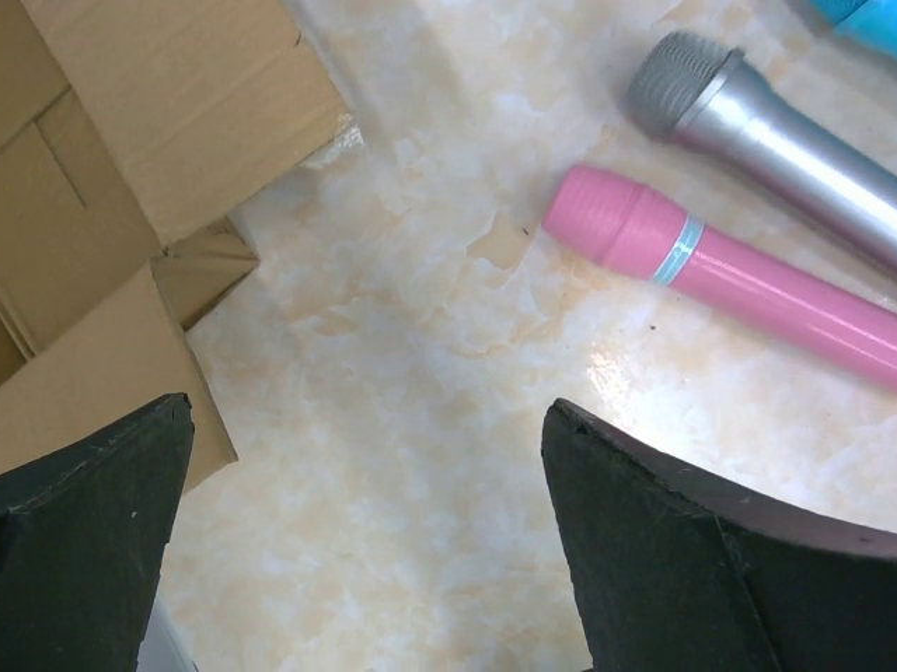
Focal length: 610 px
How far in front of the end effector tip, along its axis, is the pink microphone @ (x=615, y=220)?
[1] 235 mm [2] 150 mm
2
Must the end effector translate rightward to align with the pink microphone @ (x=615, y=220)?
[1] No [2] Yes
2
